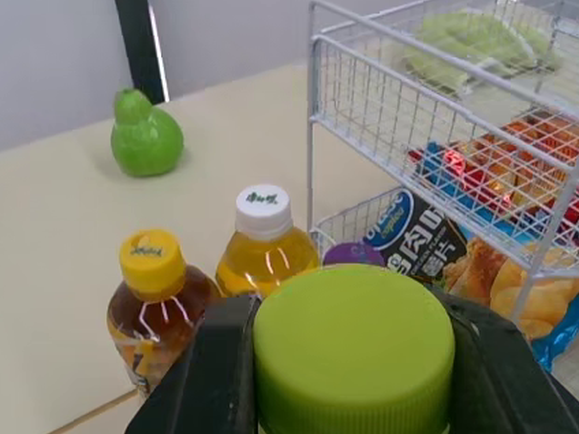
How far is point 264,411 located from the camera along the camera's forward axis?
0.078m

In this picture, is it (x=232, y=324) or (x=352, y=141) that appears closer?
(x=232, y=324)

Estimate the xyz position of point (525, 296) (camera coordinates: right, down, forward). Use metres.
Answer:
(0.112, 0.038, 0.253)

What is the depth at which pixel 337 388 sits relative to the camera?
0.232 ft

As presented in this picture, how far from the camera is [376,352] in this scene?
76 mm

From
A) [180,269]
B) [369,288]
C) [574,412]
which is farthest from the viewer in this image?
[180,269]

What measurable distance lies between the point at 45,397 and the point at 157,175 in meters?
0.272

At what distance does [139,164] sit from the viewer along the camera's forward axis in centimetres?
56.1

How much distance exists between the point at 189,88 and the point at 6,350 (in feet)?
1.789

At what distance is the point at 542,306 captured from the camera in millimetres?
318

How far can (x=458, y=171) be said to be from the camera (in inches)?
15.91

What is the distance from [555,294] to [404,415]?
0.287 metres

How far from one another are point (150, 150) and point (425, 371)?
51.5 centimetres

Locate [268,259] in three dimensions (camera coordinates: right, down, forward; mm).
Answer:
(-11, 24, 294)

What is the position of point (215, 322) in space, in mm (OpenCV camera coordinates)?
(-11, 16, 79)

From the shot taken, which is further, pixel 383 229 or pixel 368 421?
pixel 383 229

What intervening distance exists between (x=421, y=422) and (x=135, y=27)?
30.88 inches

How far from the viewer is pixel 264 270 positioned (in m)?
0.294

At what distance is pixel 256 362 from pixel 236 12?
823 millimetres

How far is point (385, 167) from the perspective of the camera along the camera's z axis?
1.046ft

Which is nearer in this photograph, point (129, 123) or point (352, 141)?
point (352, 141)

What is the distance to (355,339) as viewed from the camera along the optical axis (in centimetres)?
7.9

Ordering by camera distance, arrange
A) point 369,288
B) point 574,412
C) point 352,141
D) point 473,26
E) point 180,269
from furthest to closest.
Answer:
point 473,26, point 352,141, point 180,269, point 369,288, point 574,412
